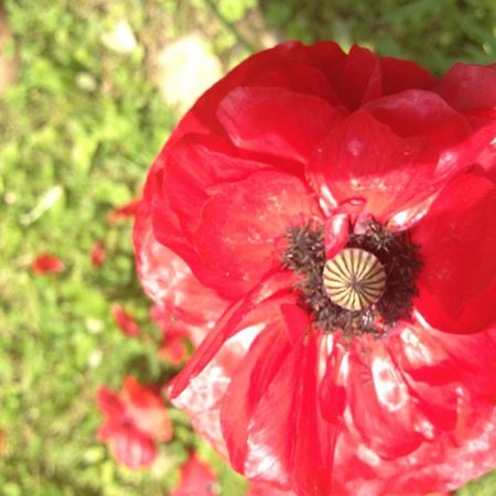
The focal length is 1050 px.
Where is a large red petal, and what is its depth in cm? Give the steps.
Location: (396, 153)
Opposite edges: (310, 180), (484, 131)
Size in pixels = sqrt((484 - 310)^2 + (180 - 131)^2) = 181 px
Physical size: about 3.5 cm
Distance from the camera = focal length * physical size / size in pixels = 1050 * 3.5 / 181 = 20.3 cm
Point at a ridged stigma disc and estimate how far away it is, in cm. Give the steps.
Location: (354, 279)
Opposite edges: (325, 266), (381, 291)
Size in pixels = sqrt((381 - 325)^2 + (291 - 266)^2) = 61 px
Physical size: about 1.2 cm
Distance from the camera = focal length * physical size / size in pixels = 1050 * 1.2 / 61 = 20.7 cm
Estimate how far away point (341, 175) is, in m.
0.210
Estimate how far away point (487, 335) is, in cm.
21.2
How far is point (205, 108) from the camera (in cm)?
22.5
